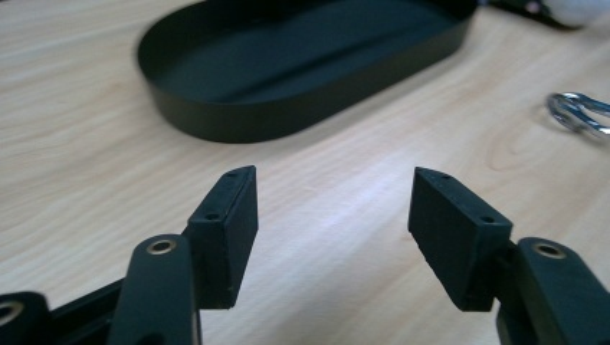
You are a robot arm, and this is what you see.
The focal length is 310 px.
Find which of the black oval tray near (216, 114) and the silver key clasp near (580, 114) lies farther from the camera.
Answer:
The silver key clasp
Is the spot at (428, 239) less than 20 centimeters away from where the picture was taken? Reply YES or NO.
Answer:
YES
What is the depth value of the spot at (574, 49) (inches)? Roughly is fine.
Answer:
12 inches
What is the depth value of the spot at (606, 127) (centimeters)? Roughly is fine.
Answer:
22 centimeters
